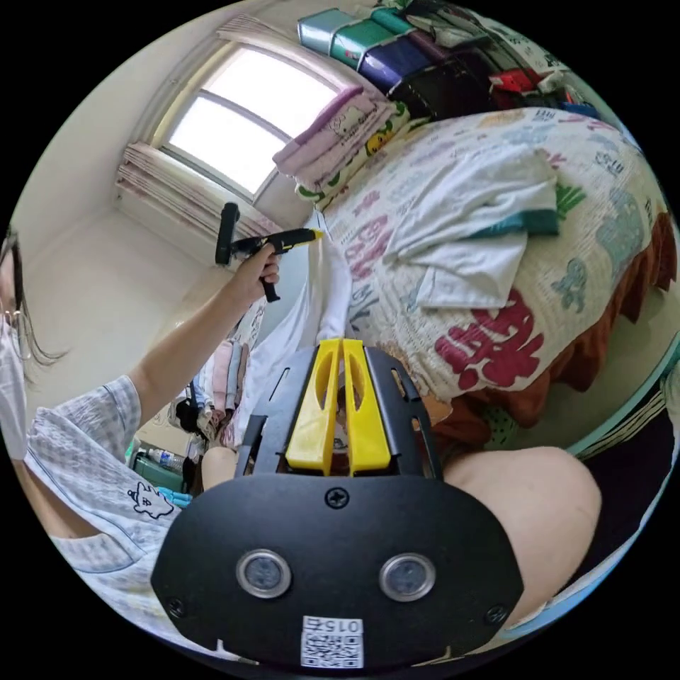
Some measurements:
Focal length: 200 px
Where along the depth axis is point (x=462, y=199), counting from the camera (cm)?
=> 25.5 centimeters
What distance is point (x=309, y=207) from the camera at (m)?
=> 2.014 meters
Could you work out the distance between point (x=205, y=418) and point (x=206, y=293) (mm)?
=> 1962 millimeters
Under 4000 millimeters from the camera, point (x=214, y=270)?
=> yes
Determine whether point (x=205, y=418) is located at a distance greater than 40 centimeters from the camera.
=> yes
